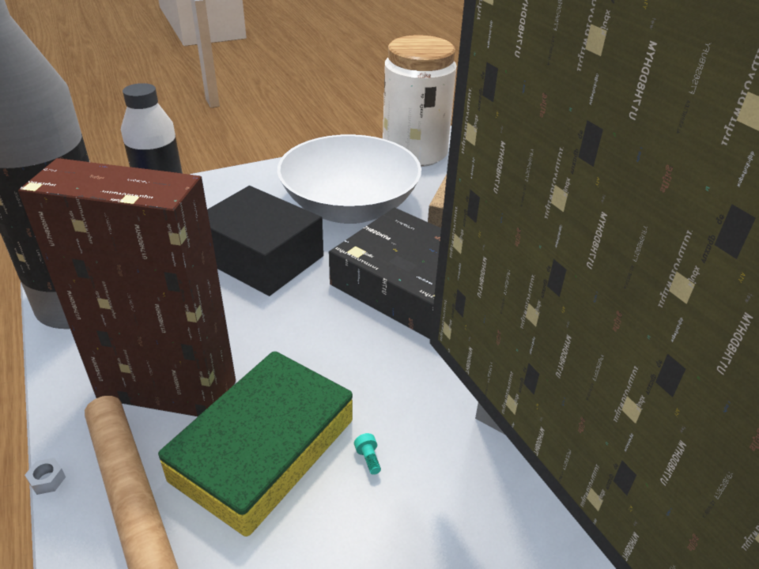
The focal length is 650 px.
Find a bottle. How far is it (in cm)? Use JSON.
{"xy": [149, 131], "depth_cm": 62.2}
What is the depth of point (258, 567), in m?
0.39
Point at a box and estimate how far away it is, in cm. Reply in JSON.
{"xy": [135, 280], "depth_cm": 39.6}
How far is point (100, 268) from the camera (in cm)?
39.5
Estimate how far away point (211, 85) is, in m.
2.27
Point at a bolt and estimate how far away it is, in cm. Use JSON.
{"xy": [367, 450], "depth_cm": 43.9}
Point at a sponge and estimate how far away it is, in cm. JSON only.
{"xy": [257, 441], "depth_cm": 41.9}
